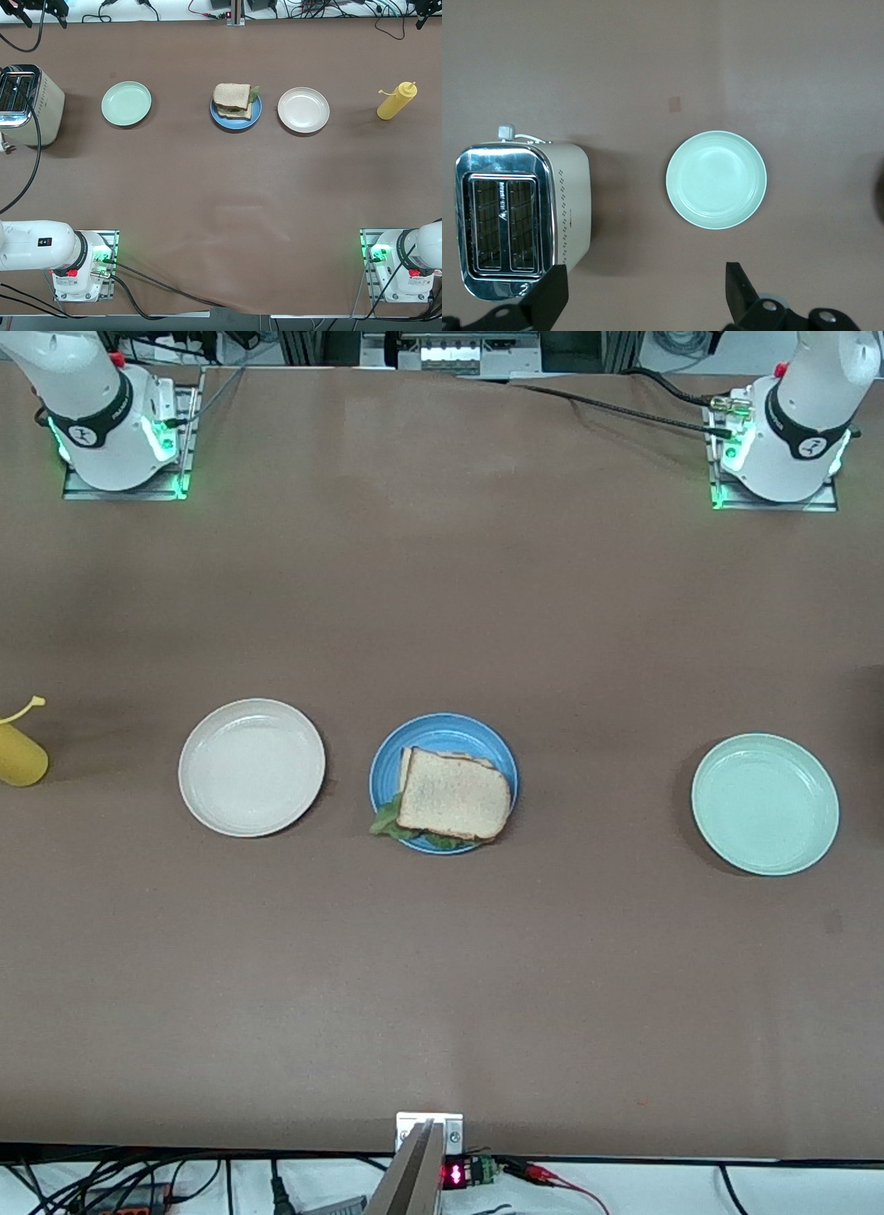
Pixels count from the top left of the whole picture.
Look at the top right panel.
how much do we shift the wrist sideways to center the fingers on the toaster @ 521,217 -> left: 21.1 centimetres
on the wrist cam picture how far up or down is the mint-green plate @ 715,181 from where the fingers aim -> up: 0.3 centimetres
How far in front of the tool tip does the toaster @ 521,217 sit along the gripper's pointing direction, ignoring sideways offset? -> 24.4 centimetres
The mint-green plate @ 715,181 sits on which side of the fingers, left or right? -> right
